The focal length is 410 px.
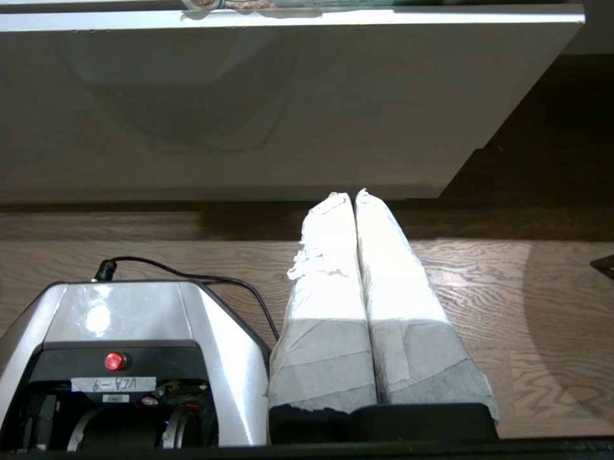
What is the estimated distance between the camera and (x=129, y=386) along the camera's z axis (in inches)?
24.22

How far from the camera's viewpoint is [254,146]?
587 mm

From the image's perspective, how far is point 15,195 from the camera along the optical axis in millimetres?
840

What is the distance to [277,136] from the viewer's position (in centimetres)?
55.0

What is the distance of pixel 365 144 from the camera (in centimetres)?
56.8

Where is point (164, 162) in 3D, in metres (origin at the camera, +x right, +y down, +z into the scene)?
(-0.223, -0.106, 0.652)

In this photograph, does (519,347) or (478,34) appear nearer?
(478,34)

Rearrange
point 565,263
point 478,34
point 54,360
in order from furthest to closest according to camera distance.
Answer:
point 565,263 → point 54,360 → point 478,34

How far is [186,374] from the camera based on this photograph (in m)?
0.609

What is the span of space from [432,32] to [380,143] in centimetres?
22.7

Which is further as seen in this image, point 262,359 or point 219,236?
point 219,236

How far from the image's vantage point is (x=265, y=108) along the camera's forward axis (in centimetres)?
47.5

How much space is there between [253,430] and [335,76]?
0.484 m

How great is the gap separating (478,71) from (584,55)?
76.9cm

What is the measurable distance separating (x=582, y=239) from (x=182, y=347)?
0.837 m

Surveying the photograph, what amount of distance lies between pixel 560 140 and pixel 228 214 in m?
0.777

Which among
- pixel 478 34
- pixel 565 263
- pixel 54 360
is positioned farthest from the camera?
pixel 565 263

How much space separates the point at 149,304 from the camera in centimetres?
63.4

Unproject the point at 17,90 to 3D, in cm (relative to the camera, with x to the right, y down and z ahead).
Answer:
(-30.6, -14.8, 44.3)

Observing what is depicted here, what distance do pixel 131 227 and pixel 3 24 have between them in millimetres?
627

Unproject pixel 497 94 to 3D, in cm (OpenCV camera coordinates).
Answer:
(20.2, -14.4, 43.3)

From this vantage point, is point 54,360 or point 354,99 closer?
point 354,99

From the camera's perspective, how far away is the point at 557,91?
37.86 inches
